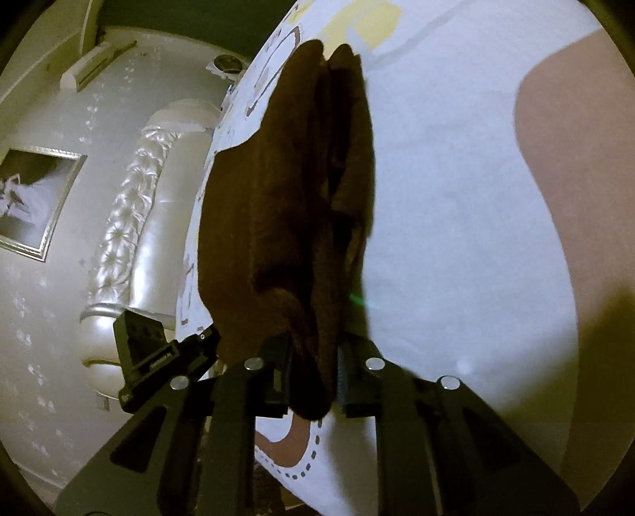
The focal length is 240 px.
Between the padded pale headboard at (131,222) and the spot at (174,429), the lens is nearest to the spot at (174,429).
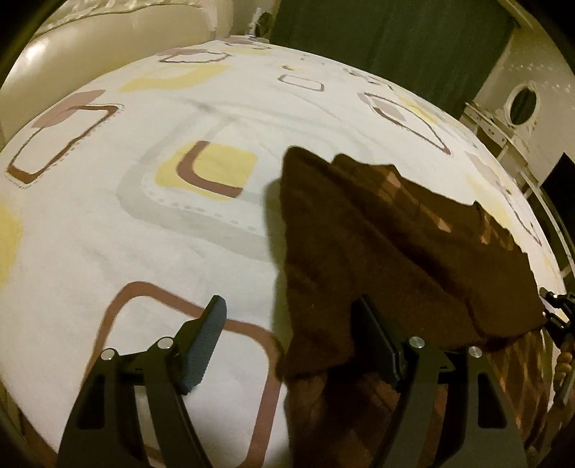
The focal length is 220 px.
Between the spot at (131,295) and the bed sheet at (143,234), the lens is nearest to the spot at (131,295).
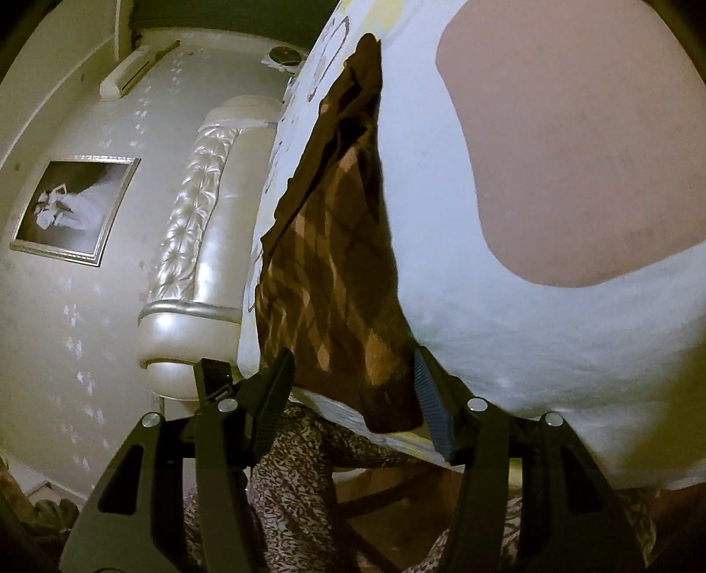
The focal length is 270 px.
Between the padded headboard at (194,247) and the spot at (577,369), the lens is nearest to the spot at (577,369).
